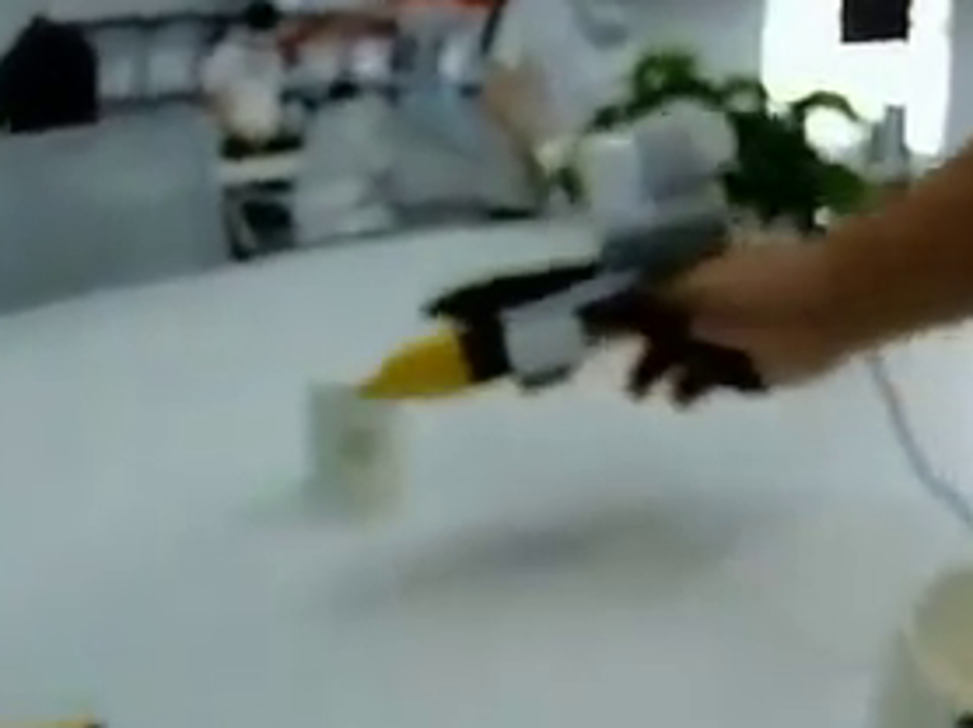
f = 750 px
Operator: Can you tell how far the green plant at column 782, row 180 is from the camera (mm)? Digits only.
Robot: 743
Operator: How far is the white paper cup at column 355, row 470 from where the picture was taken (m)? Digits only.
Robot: 0.419
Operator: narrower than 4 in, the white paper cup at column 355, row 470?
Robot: yep
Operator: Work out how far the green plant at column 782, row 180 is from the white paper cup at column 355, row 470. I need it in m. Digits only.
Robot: 0.573
